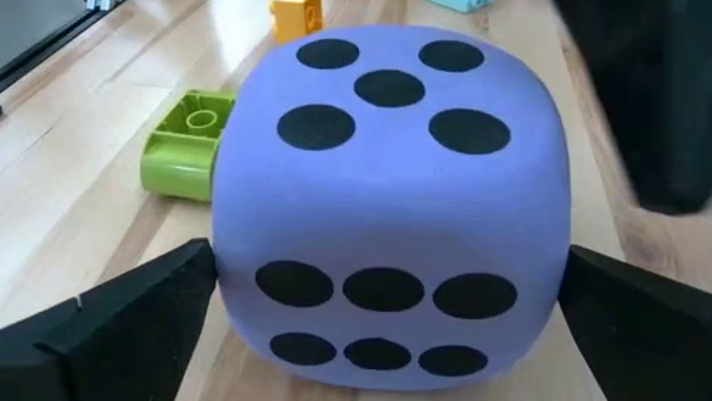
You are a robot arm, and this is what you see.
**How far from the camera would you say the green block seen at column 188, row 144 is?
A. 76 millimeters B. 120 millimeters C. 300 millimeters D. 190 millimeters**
D

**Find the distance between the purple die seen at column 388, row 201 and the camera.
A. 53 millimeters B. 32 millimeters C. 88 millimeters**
C

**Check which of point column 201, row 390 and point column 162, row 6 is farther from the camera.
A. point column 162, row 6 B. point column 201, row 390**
A

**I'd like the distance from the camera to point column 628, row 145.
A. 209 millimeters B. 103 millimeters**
B

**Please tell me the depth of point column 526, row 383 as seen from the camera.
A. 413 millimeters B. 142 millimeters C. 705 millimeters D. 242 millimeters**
B

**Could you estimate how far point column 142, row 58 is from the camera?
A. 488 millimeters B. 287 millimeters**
B

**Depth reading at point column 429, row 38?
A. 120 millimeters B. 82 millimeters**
A

